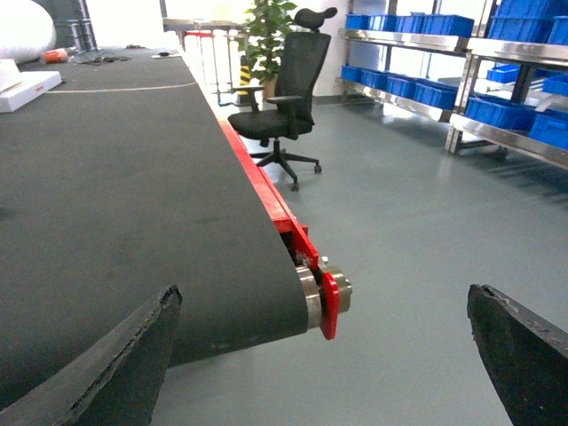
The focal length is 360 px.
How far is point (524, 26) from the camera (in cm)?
225.1
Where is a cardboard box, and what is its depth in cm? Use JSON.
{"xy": [38, 82], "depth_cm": 131.8}
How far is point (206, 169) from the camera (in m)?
0.75
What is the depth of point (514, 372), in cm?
8.2
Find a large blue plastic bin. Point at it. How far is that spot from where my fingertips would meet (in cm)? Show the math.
Where the fingertips would meet: at (321, 301), depth: about 10.1 cm
Large blue plastic bin: at (531, 30), depth: about 221.7 cm
Ahead = object depth - fingertip depth = 221.7 - 10.1 = 211.6 cm
Right of the fingertips: about 149.8 cm
Down from the fingertips: about -121.2 cm
Total distance = sqrt(ahead^2 + right^2 + down^2) = sqrt(211.6^2 + 149.8^2 + (-121.2)^2) = 286.2 cm
